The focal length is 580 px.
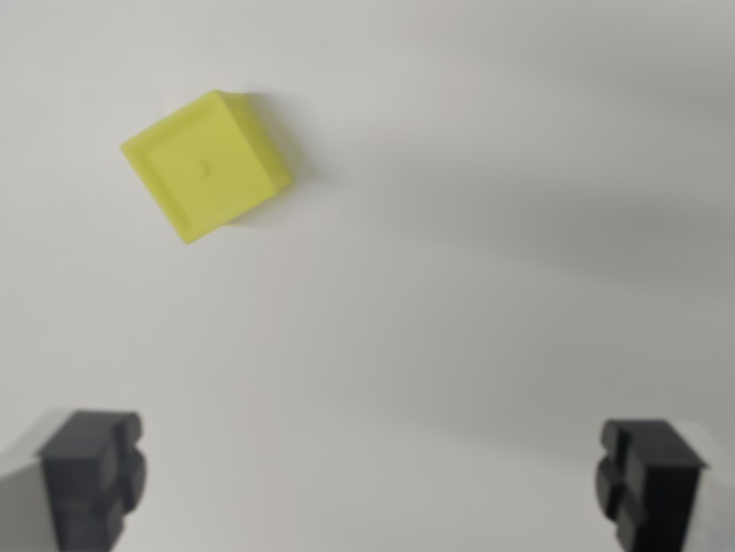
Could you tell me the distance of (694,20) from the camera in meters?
0.305

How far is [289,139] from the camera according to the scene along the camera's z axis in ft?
1.069

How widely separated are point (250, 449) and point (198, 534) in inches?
2.96

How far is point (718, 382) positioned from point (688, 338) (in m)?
0.035

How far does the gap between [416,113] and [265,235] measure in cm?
11.0

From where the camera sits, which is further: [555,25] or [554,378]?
[554,378]

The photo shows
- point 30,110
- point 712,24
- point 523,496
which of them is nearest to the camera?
point 712,24

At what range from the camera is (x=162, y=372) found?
364 mm

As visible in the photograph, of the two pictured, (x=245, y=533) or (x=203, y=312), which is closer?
(x=203, y=312)

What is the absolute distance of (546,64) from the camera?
313 mm

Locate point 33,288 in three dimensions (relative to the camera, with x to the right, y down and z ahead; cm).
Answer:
(-20.7, 0.6, 35.3)

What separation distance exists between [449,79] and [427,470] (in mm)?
240

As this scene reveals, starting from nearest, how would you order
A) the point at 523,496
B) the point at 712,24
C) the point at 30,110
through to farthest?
the point at 712,24, the point at 30,110, the point at 523,496

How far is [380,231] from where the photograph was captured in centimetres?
33.8

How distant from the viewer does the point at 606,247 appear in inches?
13.25

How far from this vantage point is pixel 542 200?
331 mm

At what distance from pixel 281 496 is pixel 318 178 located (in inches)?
8.23

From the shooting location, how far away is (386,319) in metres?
0.351

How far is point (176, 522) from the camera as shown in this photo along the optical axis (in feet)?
1.287

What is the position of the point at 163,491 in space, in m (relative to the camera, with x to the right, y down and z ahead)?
(-0.141, 0.141, 0.387)

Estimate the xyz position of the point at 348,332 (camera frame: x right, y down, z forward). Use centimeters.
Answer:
(-1.7, 3.4, 35.4)

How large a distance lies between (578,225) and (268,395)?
8.39 inches

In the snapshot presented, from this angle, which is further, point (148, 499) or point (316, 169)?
point (148, 499)
